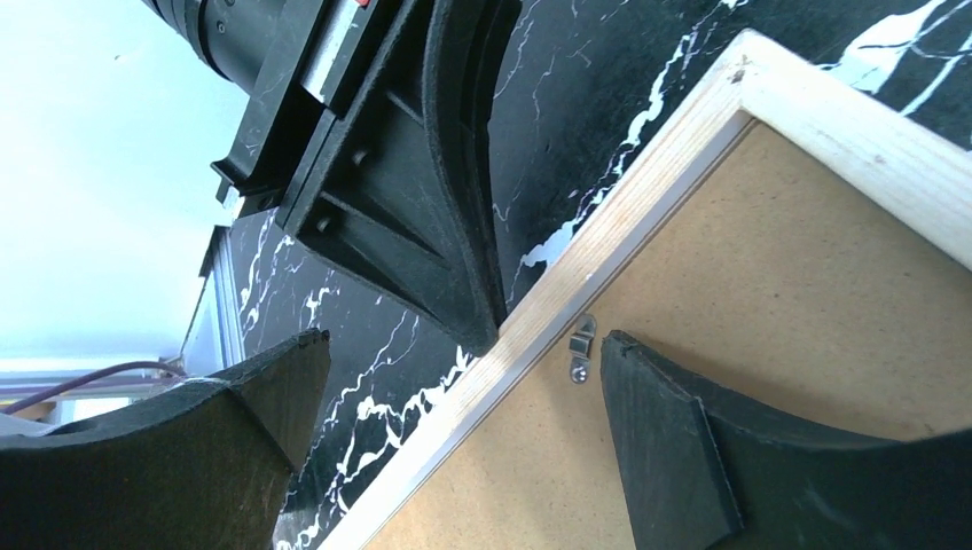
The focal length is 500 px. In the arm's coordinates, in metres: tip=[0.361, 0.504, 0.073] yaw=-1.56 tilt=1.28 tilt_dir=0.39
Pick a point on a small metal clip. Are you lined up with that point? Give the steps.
Small metal clip: at (581, 338)
Where the gripper would land, going straight down: (540, 345)
Gap right in the picture ≈ 0.016 m
Gap up in the picture ≈ 0.001 m
Picture right, in the arm's axes = (cos(yaw), sin(yaw)) = (cos(-1.56), sin(-1.56)) = (0.011, -1.000)
Picture up, in the arm's axes = (-sin(yaw), cos(yaw)) = (1.000, 0.011)
Move = gap right × picture right + gap up × picture up = 0.016 × (0.011, -1.000) + 0.001 × (1.000, 0.011) = (0.001, -0.016) m
Target = tip + move = (0.361, 0.504) + (0.001, -0.016) = (0.362, 0.488) m
Distance to move = √(0.001² + (-0.016)²) = 0.016 m
Lined up (within 0.02 m)? 0.016 < 0.02, so yes
